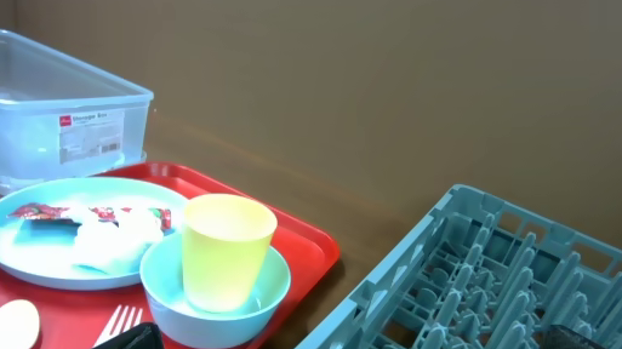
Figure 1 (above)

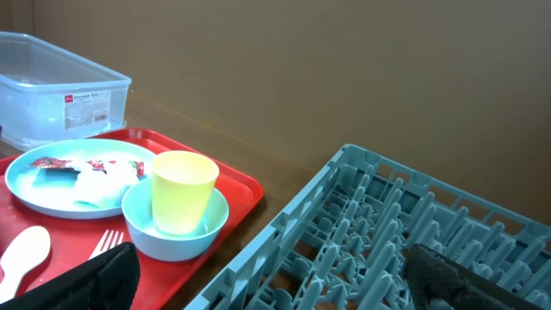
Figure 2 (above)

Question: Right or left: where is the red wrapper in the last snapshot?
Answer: left

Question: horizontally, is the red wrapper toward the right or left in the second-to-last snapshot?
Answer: left

